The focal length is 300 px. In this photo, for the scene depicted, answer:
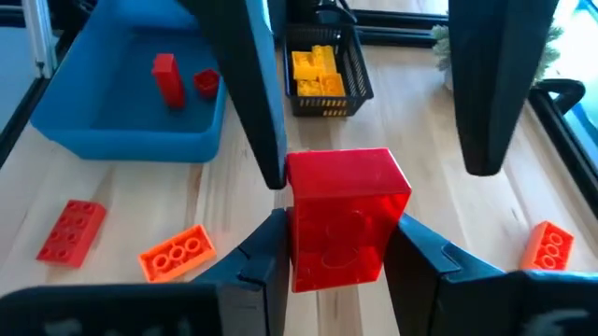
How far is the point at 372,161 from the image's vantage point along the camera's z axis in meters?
0.088

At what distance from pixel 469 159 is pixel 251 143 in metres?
0.063

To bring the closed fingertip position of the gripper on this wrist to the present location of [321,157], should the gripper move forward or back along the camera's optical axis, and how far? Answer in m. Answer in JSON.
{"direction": "back", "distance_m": 0.020}

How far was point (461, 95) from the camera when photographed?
93 millimetres

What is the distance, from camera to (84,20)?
18.39 inches

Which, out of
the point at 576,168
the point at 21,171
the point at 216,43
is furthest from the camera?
the point at 576,168

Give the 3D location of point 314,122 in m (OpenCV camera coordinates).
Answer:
(0.012, -0.064, 0.426)

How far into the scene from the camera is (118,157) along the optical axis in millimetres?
356

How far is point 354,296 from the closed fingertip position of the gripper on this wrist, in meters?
0.235

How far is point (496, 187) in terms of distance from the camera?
0.398m

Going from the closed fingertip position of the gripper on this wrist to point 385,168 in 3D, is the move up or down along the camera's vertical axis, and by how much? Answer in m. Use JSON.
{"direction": "up", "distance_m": 0.018}

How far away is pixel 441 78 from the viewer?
1.644ft

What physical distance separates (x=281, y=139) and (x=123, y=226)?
12.41 inches

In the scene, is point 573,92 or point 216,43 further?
point 573,92

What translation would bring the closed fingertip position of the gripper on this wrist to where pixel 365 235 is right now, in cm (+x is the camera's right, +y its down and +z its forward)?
(0.7, 0.2, -1.9)

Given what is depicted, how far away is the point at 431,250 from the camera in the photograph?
7.2 cm

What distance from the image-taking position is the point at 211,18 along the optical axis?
72mm

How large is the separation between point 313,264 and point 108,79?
18.21 inches

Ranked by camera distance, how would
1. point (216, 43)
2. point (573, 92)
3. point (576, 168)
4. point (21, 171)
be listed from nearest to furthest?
1. point (216, 43)
2. point (21, 171)
3. point (576, 168)
4. point (573, 92)

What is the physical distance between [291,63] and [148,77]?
8.33 inches

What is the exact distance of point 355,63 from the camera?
44.0cm

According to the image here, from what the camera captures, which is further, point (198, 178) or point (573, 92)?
point (573, 92)

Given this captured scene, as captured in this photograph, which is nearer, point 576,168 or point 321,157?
point 321,157

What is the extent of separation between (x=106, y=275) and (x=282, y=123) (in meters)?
0.311

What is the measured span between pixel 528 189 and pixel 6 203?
2.051 ft

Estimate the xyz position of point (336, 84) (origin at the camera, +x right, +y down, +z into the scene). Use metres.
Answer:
(0.045, -0.121, 0.436)

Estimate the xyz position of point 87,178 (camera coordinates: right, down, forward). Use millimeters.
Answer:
(-254, 12, 349)
